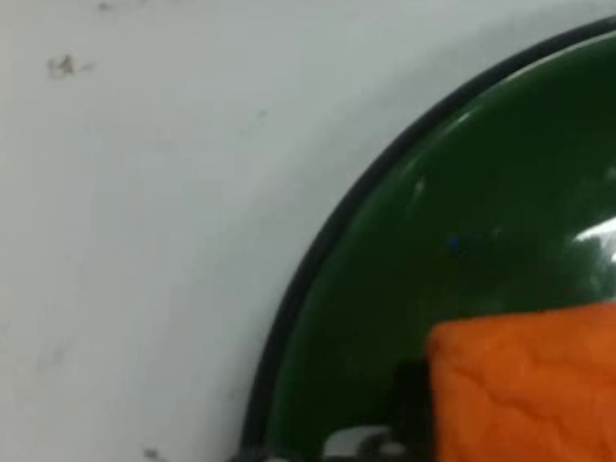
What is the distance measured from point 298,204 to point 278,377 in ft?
0.185

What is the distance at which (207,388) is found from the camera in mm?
234

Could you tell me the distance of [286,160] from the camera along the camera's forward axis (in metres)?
0.251

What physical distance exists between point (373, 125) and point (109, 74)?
70 mm

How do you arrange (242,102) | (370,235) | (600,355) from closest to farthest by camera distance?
1. (600,355)
2. (370,235)
3. (242,102)

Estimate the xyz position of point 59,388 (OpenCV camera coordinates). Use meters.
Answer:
(-0.057, 0.037, 0.236)

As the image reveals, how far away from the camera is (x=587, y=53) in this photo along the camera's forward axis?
0.715 ft

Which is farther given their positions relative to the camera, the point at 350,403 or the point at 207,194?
the point at 207,194

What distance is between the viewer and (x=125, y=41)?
0.264 m

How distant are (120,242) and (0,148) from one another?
40 millimetres

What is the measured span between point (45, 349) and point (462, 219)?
0.102 m

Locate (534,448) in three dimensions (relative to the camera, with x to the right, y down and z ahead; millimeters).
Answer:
(34, 33, 149)

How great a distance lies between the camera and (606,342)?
0.157 m

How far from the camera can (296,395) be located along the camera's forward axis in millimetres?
206

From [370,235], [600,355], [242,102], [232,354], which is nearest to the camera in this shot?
[600,355]

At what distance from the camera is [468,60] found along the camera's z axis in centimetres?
25.6

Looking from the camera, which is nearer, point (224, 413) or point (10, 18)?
point (224, 413)

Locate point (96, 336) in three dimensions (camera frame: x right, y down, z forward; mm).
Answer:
(-50, 25, 240)

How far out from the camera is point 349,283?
212 millimetres

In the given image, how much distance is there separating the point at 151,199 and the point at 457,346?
110 mm

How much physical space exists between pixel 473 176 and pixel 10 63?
4.92 inches

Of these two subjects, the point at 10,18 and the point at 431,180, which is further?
the point at 10,18

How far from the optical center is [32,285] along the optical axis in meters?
0.245
